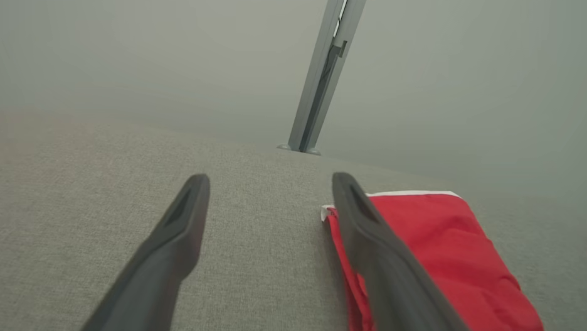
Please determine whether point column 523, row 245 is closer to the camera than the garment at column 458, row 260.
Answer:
no
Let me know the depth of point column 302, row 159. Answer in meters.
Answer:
0.427
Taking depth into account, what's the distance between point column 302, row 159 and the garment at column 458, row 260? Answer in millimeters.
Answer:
234
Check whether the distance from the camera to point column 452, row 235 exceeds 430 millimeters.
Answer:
no
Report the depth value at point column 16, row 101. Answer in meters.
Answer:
0.630
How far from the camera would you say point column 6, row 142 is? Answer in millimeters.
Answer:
298
